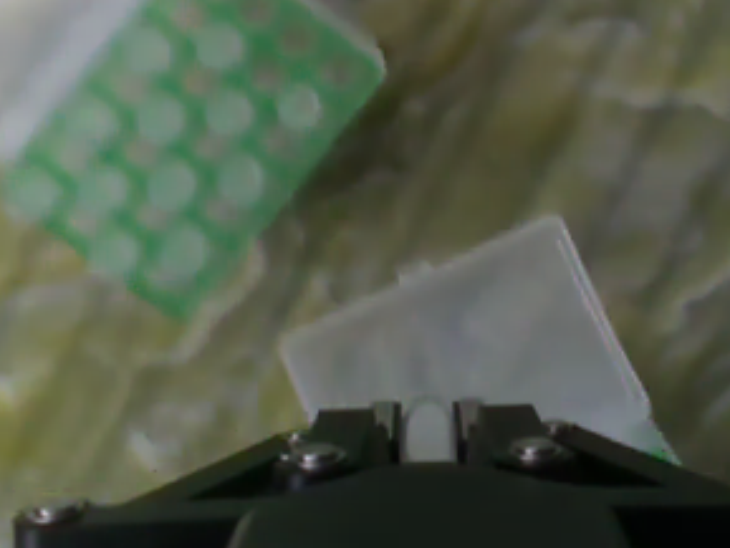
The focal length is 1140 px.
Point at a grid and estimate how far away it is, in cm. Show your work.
Position in the image: (162, 167)
Edges: (101, 58), (284, 201)
Apparent size = √((284 - 101)² + (201 - 58)²) = 232 px
True size ≈ 8.2 cm
Distance from the camera = focal length × true size / apparent size = 1140 × 8.2 / 232 = 40.3 cm
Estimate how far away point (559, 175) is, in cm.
55.7
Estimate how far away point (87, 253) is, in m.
0.409
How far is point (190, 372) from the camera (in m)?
0.562
